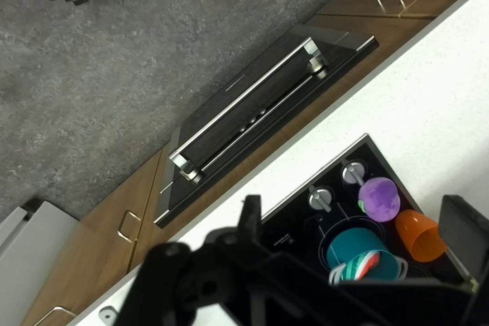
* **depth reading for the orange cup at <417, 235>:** 568 mm.
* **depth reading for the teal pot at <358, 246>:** 571 mm.
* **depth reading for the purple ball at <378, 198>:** 542 mm.
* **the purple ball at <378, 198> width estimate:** 70 mm.
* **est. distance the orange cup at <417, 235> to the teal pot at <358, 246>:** 103 mm.
